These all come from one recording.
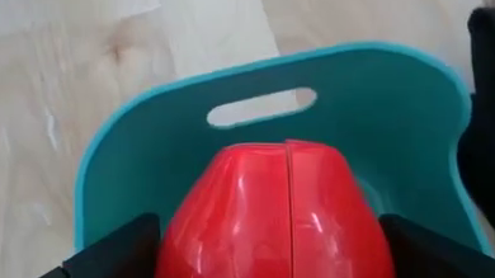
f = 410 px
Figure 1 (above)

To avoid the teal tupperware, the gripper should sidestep right.
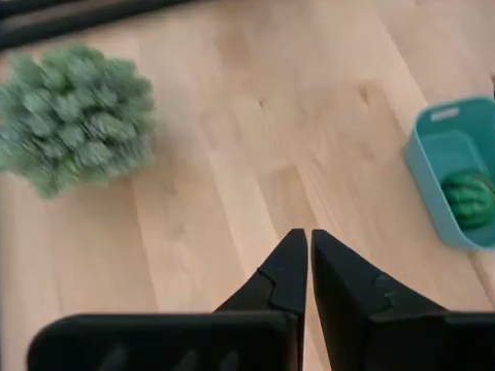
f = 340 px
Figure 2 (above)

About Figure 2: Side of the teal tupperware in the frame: right.
